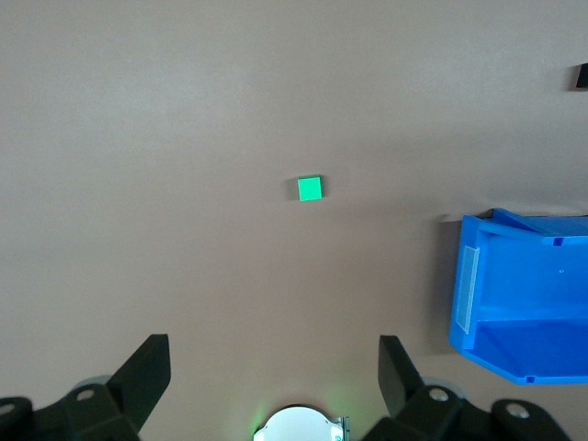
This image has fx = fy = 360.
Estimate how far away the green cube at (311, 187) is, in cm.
57.9
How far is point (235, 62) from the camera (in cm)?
54.9
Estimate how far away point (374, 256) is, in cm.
63.3
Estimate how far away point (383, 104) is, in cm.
56.8
